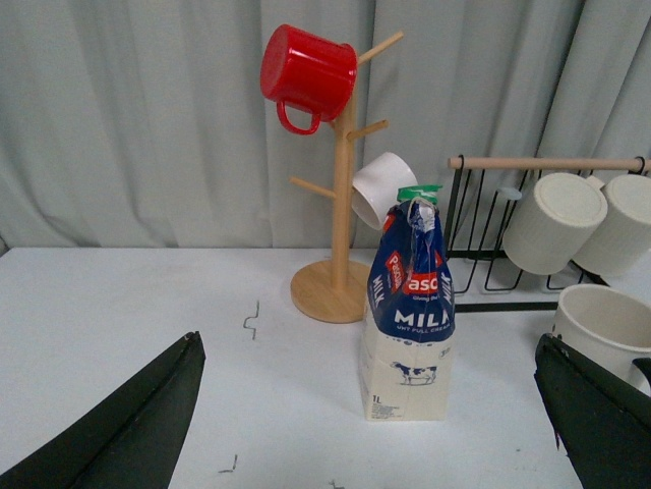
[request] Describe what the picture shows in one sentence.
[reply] A carton of milk stands on a white table in front of a wooden mug tree holding a red mug and a white mug, with more white mugs and a black wire rack on the right and a grey curtain behind.
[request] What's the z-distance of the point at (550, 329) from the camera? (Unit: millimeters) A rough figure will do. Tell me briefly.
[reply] That's 485 mm.
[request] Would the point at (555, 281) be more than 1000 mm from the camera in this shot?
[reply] nope
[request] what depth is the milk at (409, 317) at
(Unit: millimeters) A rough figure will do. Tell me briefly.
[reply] Approximately 295 mm.
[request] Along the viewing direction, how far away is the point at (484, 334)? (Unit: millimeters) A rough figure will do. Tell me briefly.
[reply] It's 477 mm away.
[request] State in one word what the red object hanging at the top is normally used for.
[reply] Drinking
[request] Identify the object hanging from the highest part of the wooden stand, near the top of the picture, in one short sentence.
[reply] It is a red mug.
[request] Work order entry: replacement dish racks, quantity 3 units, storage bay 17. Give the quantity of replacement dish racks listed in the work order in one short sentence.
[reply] The quantity listed is 3 units.
